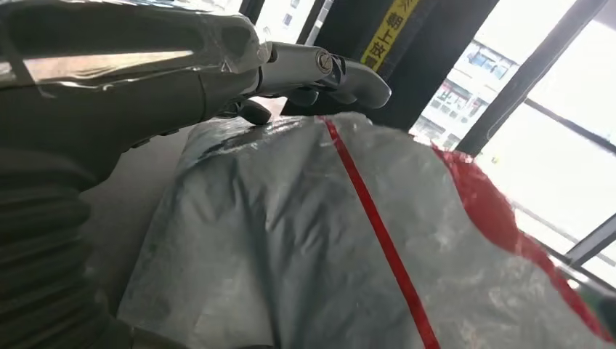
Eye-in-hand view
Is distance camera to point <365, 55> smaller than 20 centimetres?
nope
